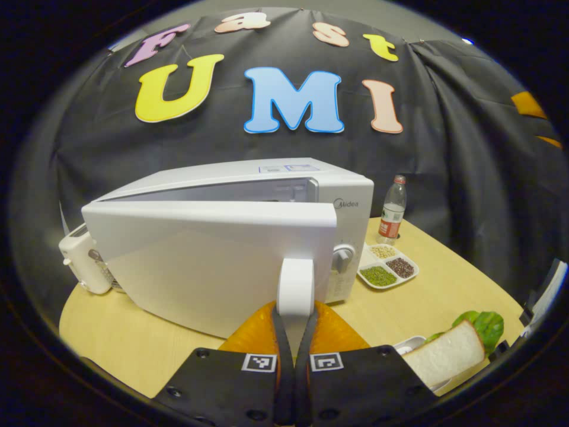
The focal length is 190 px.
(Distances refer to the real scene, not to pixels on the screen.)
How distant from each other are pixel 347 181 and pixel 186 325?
34.0 centimetres

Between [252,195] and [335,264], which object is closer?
[252,195]

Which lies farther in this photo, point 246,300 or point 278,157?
point 278,157

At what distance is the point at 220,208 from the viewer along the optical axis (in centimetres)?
14.1

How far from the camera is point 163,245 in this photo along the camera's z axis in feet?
0.49

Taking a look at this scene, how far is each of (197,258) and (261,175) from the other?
0.13 m

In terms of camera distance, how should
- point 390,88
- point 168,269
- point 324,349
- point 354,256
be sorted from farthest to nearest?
point 390,88, point 354,256, point 168,269, point 324,349

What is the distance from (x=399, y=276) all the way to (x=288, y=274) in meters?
0.39

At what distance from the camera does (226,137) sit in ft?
1.81

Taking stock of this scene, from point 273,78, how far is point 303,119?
0.21m

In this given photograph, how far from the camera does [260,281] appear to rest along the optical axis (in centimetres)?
15.7

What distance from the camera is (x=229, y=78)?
478mm

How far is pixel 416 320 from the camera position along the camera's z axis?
0.25 metres

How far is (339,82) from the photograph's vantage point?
0.55 metres

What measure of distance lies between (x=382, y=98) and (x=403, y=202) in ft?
1.78

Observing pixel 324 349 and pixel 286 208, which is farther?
pixel 286 208

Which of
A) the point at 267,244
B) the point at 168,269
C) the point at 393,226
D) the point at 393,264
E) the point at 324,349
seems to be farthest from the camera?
the point at 393,226

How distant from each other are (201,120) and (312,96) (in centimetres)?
39.2

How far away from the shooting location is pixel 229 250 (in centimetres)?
14.5

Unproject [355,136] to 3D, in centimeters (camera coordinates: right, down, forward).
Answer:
(26.5, -33.0, 62.3)

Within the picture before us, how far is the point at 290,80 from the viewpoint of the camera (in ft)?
1.71

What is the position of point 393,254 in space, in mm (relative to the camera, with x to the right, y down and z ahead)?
(301, 127, 452)

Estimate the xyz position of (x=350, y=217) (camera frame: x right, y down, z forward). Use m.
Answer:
(0.086, 0.006, 0.237)
